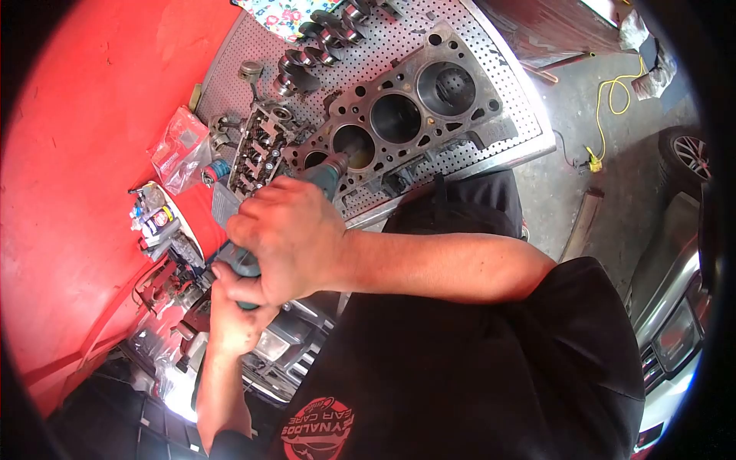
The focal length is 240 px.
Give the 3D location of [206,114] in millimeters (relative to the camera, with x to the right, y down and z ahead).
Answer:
(-614, -495, 700)

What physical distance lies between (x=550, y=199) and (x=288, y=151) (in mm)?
1287

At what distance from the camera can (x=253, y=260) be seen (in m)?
0.174

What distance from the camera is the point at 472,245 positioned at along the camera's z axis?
20.8cm

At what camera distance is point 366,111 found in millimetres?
291

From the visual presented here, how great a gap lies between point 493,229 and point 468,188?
148 mm

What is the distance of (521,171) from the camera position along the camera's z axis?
0.960 meters

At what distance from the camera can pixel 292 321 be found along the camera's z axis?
1550mm

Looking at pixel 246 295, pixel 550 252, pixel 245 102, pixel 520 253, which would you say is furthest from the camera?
pixel 550 252

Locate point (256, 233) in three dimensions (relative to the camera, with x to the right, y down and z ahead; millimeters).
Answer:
(-73, -3, 157)

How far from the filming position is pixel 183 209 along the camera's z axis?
2.857 feet

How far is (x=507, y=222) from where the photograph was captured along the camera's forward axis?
385 millimetres

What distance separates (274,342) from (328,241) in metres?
1.659

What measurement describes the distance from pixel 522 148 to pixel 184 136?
45.86 inches

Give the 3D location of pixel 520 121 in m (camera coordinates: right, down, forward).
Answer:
(0.352, -0.256, 0.383)

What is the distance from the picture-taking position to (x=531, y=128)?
37.7cm

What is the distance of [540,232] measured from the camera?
3.574 ft

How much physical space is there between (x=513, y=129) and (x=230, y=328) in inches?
15.32

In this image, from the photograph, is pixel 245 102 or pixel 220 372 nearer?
pixel 220 372

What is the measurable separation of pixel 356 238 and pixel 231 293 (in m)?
0.118

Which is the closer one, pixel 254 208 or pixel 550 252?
pixel 254 208

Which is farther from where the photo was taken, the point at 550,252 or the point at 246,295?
the point at 550,252

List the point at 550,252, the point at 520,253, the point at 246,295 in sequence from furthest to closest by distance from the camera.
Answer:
the point at 550,252 → the point at 520,253 → the point at 246,295
